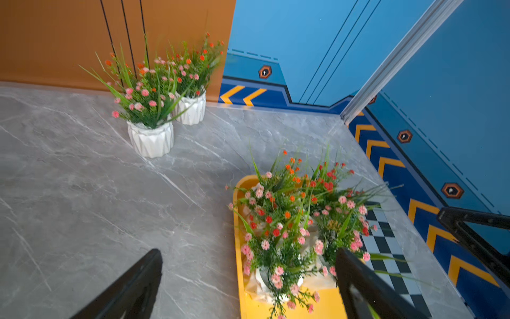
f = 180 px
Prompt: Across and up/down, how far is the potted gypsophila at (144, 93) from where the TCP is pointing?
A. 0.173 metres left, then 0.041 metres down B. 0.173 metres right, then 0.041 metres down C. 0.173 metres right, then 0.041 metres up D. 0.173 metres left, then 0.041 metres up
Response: D

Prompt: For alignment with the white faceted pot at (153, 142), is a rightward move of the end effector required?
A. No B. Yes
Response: A

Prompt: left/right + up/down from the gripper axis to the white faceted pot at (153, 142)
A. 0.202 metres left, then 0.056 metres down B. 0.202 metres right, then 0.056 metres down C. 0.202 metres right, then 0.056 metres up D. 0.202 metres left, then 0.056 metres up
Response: A

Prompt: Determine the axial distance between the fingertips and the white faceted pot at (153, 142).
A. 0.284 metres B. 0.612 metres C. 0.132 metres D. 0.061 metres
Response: A

